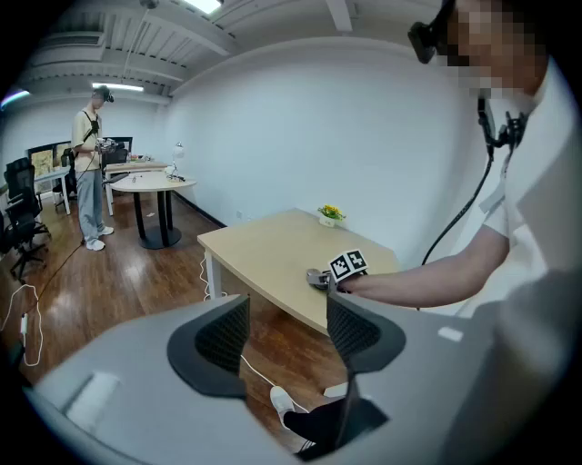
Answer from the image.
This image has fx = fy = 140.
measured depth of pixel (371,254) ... 85.7 cm
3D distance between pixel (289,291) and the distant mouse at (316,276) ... 10.2 cm
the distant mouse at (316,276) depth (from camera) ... 43.2 cm
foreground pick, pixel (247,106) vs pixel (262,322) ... pixel (262,322)
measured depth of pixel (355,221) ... 116.8 cm
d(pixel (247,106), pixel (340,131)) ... 125.8 cm
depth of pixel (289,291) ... 42.4 cm
